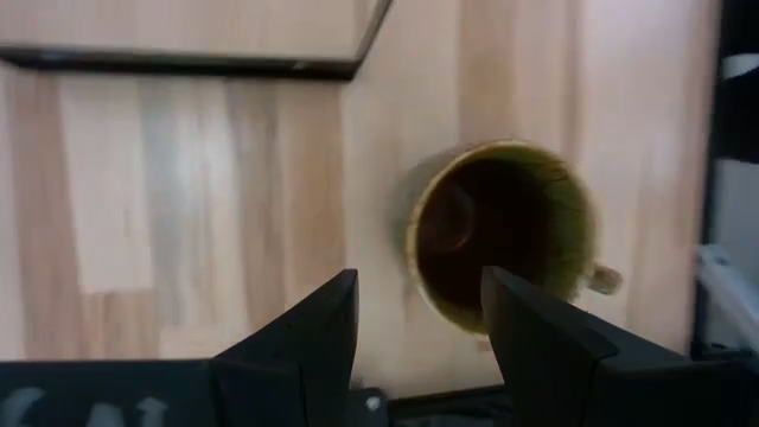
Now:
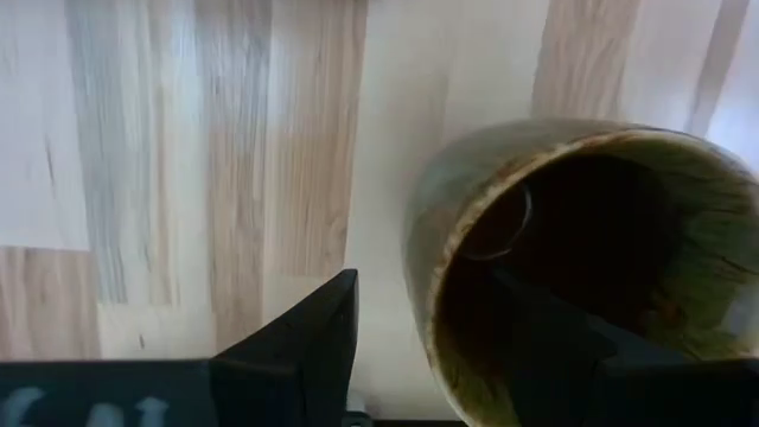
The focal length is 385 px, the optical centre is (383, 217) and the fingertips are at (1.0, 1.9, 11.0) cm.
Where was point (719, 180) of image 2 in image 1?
[547, 162]
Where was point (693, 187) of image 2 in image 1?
[539, 170]
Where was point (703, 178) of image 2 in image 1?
[541, 163]
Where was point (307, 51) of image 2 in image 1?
[304, 126]
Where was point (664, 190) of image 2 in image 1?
[531, 175]
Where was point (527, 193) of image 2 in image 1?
[466, 198]
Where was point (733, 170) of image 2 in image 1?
[550, 155]
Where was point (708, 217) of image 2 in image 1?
[553, 185]
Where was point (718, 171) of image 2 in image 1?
[544, 157]
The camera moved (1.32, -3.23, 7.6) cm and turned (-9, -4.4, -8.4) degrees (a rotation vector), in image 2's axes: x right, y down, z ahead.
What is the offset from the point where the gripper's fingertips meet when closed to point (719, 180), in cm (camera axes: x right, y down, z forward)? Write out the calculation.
In image 1: (547, 162)
Lens distortion: small
Without the rotation = (547, 162) rotated by (9, 4.4, 8.4) degrees = (600, 124)
Shift in x = 600 - 719 = -119 px
Pixels from centre = 600 - 383 = 217 px
Depth = (focal length * move right - pixels from centre * move ahead) / shift = (385 * 1.32 - 217 * 7.6) / (-119) = (508.2 - 1649.2) / (-119) = -1141 / (-119) = 9.6 cm
Right of the camera = (x - centre x) * depth / focal length = (719 - 383) * 9.6 / 385 = 8.4 cm
Down from the camera = (y - centre y) * depth / focal length = (180 - 217) * 9.6 / 385 = -0.9 cm
From the fingertips = (right, down, depth) - fingertips = (8.4, -0.9, 9.6) - (1.0, 1.9, 11.0) = (7.4, -2.8, -1.4) cm
Is that point where the fingertips would close? no
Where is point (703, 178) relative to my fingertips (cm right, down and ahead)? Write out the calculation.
In image 1: (541, 163)
Lens distortion: small
Without the rotation = (541, 163) rotated by (9, 4.4, 8.4) degrees = (594, 124)
Shift in x = 594 - 703 = -109 px
Pixels from centre = 594 - 383 = 211 px
Depth = (focal length * move right - pixels from centre * move ahead) / shift = (385 * 1.32 - 211 * 7.6) / (-109) = (508.2 - 1603.6) / (-109) = -1095.4 / (-109) = 10.0 cm
Right of the camera = (x - centre x) * depth / focal length = (703 - 383) * 10.0 / 385 = 8.3 cm
Down from the camera = (y - centre y) * depth / focal length = (178 - 217) * 10.0 / 385 = -1.0 cm
From the fingertips = (right, down, depth) - fingertips = (8.3, -1.0, 10.0) - (1.0, 1.9, 11.0) = (7.3, -2.9, -1.0) cm
Is that point where the fingertips would close? no
